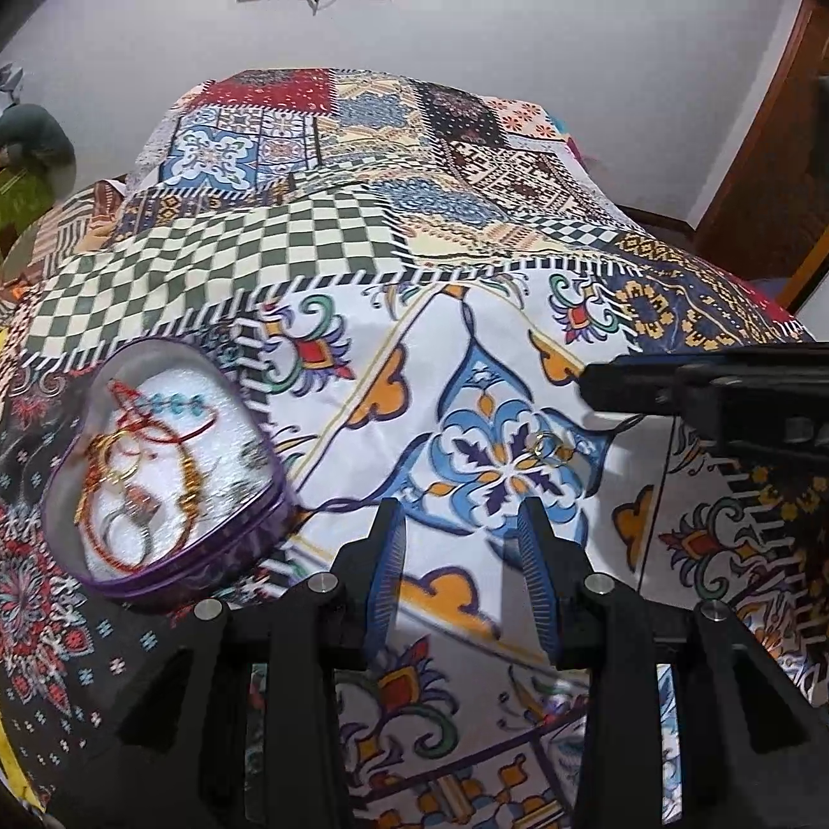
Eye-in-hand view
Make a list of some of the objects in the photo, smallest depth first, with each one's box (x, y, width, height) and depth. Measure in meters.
purple heart-shaped box: [41, 337, 255, 272]; 0.095 m
silver ring: [527, 431, 37, 36]; 0.174 m

